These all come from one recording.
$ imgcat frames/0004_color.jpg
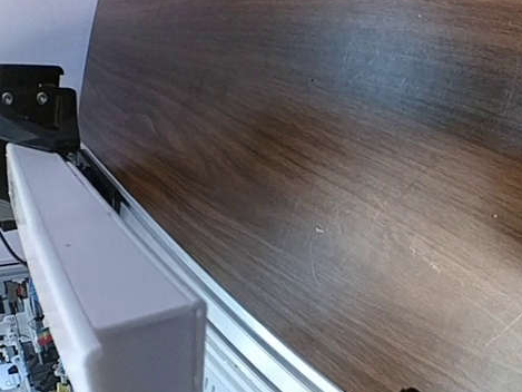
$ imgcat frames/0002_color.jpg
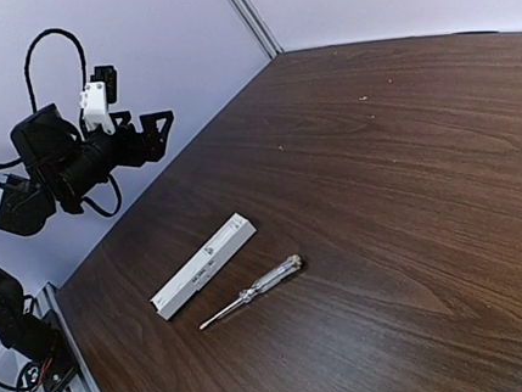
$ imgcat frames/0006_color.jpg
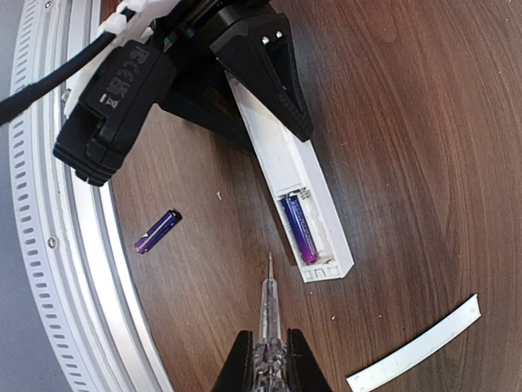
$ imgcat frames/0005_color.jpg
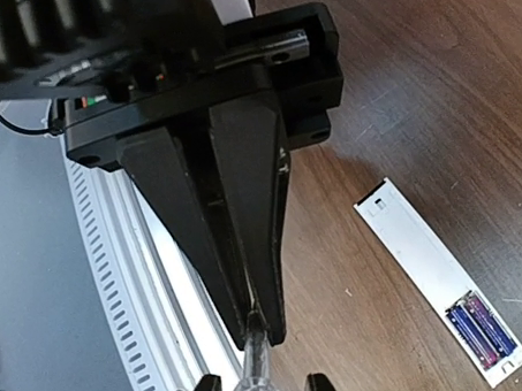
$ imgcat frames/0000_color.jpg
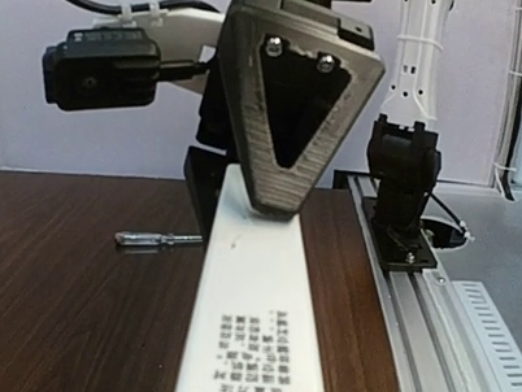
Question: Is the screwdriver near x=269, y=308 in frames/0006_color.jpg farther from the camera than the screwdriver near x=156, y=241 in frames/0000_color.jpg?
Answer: No.

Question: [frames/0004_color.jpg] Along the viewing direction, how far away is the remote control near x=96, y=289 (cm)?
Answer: 6.1

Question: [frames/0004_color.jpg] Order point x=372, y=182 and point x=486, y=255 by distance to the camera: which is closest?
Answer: point x=486, y=255

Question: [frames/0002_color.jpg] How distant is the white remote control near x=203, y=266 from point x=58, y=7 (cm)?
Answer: 57.4

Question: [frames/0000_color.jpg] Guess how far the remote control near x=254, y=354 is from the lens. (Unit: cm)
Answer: 8.6

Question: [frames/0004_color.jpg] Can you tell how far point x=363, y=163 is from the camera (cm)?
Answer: 19.7

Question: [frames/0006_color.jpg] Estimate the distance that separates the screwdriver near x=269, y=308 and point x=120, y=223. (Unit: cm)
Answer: 15.9

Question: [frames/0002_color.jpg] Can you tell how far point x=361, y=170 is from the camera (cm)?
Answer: 46.4

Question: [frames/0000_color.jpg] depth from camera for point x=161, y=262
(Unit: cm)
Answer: 48.6

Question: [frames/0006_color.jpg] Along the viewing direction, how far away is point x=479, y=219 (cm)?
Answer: 20.9

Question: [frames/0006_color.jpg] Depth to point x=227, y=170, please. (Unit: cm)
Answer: 20.6

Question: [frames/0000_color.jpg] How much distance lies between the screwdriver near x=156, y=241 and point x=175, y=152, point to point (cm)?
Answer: 28.7

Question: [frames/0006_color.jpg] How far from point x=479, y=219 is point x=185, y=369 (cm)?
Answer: 30.4

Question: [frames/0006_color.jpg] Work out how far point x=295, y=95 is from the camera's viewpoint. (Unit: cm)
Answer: 15.5

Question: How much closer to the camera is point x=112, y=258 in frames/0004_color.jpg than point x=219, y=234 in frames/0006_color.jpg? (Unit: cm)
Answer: 13.3

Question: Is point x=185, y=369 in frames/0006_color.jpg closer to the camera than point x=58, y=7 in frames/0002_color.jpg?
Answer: Yes.

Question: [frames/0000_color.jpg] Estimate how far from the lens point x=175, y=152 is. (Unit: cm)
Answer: 77.3

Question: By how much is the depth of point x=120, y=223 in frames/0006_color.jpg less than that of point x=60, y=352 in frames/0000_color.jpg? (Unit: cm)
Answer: 13.0

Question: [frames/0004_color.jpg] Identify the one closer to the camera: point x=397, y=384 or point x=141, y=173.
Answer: point x=397, y=384

